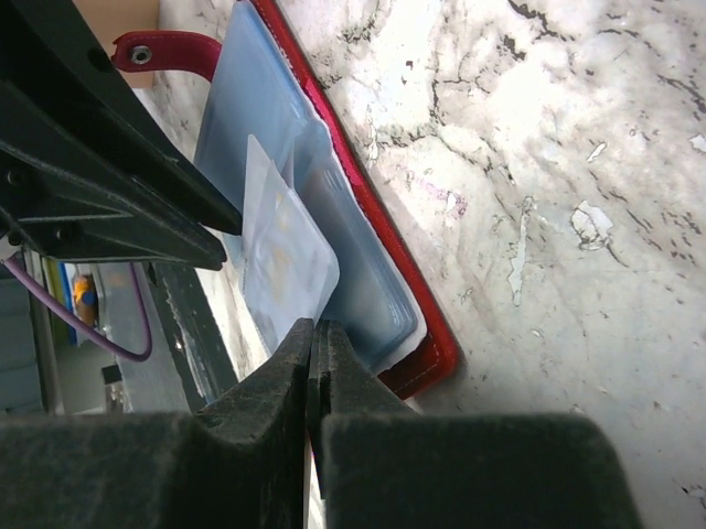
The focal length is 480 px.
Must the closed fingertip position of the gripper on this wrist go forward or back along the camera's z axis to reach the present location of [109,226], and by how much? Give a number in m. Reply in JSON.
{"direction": "forward", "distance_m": 0.039}

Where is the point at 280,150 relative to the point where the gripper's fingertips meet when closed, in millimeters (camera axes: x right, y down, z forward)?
(-14, -59, 16)

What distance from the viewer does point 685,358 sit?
0.079m

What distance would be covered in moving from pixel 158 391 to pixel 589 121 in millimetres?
501

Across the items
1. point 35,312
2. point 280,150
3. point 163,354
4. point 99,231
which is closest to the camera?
point 280,150

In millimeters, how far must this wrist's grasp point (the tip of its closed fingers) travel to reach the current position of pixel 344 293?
13

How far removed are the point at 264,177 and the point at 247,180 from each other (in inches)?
0.59

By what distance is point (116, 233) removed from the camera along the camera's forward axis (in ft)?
0.622

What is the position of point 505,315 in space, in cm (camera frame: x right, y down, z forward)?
(3.4, 1.2, 10.9)

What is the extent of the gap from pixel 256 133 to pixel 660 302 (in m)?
0.143

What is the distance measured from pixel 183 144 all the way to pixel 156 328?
22.3 cm

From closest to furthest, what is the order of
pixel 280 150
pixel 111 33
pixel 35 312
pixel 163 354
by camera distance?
pixel 280 150 < pixel 111 33 < pixel 163 354 < pixel 35 312

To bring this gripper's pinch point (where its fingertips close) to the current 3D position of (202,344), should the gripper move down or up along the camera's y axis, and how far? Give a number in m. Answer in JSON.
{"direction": "down", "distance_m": 0.035}

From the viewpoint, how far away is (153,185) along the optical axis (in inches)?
7.02

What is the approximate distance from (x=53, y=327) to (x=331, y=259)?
229.2 cm

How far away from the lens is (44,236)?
19.0 centimetres

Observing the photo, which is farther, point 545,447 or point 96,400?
point 96,400

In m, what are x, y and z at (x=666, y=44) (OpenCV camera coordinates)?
(0.048, -0.034, 0.075)

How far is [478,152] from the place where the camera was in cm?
10.8

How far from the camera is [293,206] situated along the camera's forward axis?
152mm

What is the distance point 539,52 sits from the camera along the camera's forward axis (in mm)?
92

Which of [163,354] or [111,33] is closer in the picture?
[111,33]

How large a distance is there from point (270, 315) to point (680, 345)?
0.431 ft

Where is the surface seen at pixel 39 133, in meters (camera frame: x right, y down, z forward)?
(-0.103, -0.043, 0.153)

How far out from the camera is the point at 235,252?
0.217m

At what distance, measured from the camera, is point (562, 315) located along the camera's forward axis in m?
0.097

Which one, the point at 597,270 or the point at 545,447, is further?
the point at 597,270
